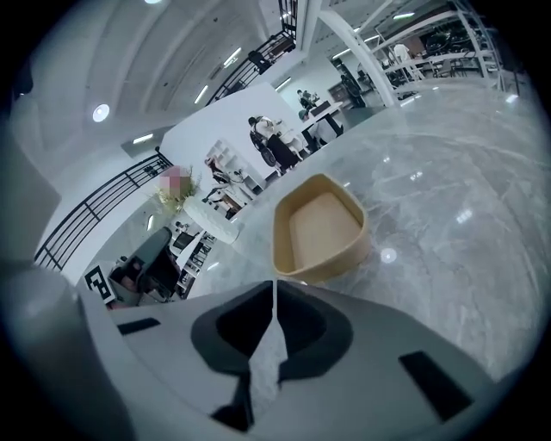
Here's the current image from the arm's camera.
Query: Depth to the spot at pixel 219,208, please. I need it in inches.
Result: The depth is 145.2 inches.
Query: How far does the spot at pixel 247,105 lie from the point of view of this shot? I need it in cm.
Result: Looks like 250.8 centimeters.
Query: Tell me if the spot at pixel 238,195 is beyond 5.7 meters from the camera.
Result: no
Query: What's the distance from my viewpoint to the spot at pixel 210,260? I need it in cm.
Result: 50.7 centimeters from the camera.
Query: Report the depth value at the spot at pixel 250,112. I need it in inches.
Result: The camera is 103.0 inches from the spot at pixel 250,112.
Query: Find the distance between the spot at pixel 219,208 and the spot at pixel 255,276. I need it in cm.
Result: It comes to 383.1 centimeters.
